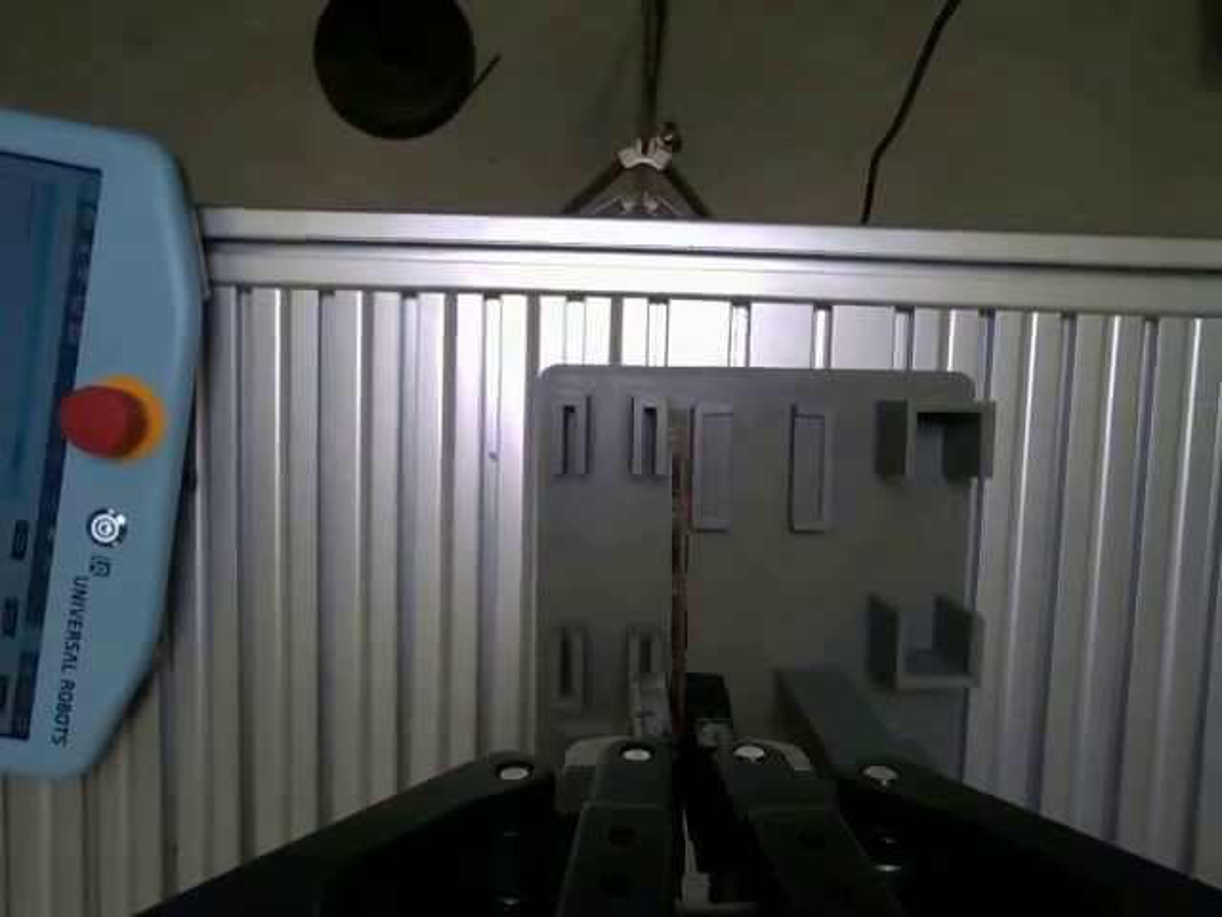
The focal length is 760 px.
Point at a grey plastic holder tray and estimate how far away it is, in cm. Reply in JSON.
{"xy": [833, 476], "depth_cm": 35.5}
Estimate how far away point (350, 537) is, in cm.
36.6
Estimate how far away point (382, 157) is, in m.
1.129
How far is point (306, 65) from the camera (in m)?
1.121
